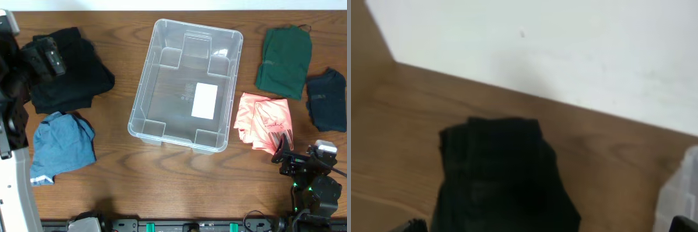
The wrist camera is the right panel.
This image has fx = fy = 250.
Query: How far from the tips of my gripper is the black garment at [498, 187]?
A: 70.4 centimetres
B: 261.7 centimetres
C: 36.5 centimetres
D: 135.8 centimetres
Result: C
